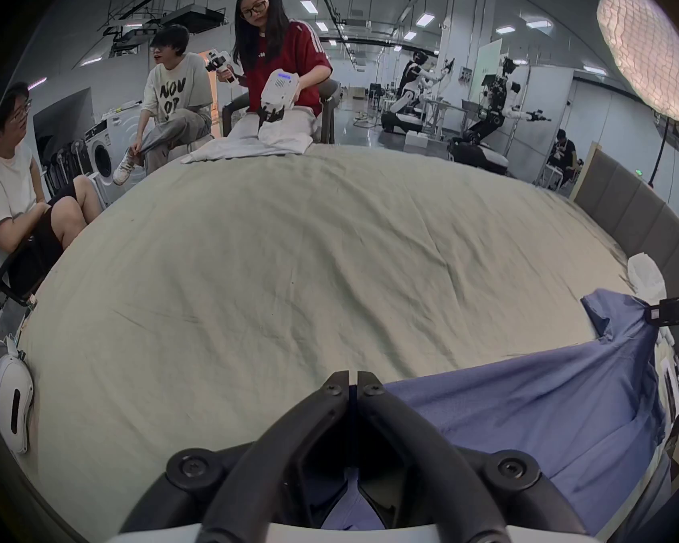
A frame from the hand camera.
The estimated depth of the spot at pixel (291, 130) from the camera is 84.0 centimetres.
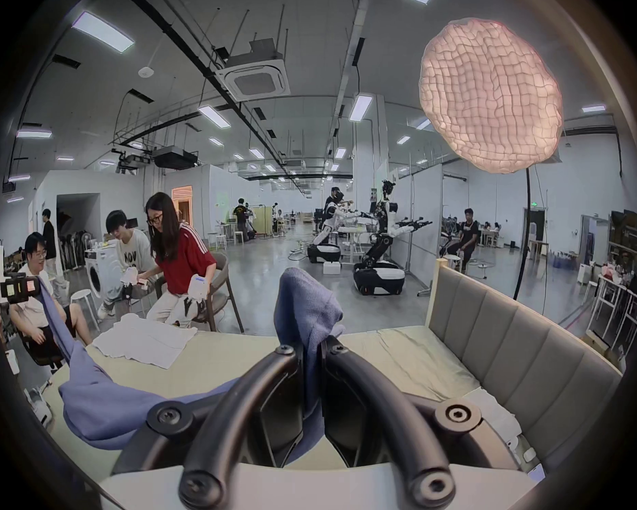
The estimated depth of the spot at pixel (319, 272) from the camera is 347.7 centimetres.
